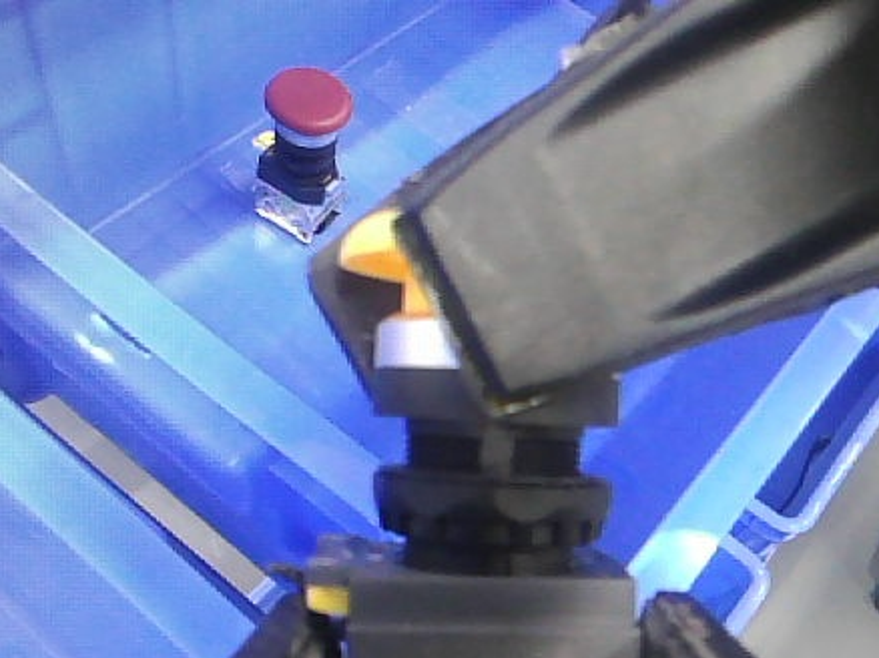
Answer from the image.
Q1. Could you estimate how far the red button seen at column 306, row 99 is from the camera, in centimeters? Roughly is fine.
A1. 43

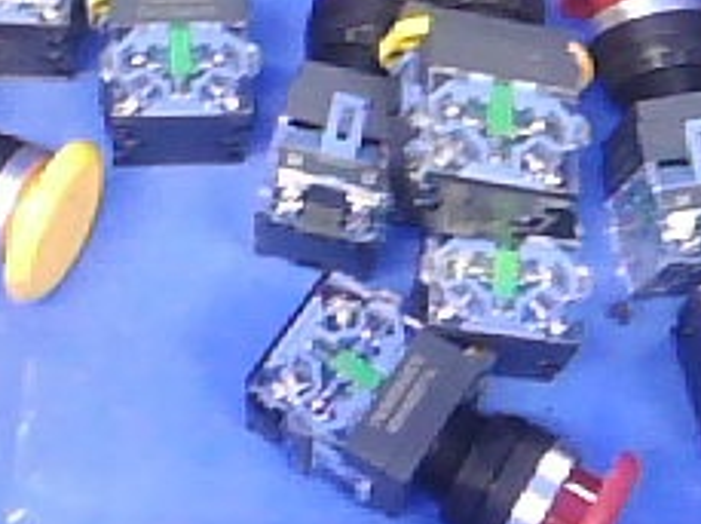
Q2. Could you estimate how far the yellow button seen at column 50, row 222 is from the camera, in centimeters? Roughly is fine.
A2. 33

